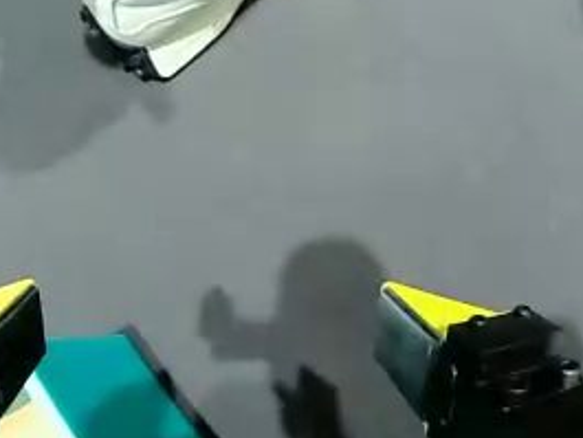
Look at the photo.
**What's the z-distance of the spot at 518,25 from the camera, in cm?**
The spot at 518,25 sits about 35.5 centimeters away.

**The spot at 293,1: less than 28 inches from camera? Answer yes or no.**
yes

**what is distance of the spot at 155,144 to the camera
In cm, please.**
33.8 centimeters.

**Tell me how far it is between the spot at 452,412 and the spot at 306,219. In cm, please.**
Best guess: 24.9 centimeters.

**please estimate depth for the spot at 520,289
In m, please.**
Roughly 0.314 meters.

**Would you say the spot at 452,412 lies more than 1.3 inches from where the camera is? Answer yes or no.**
yes

